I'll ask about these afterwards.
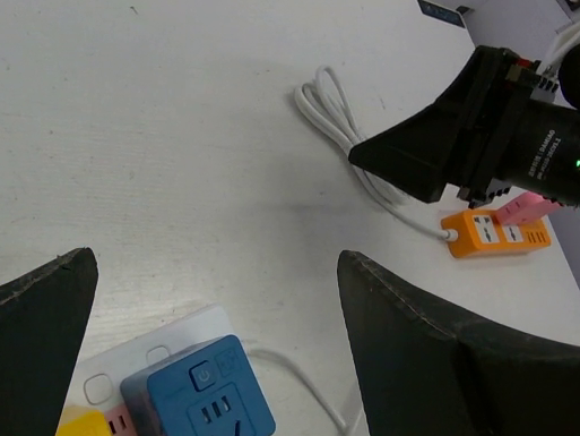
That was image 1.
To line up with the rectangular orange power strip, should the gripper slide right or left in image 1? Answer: Right
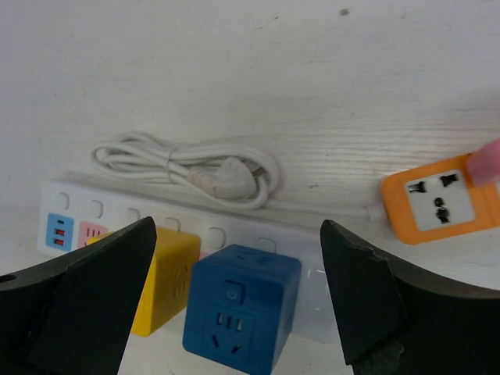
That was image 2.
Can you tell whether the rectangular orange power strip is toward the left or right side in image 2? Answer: Right
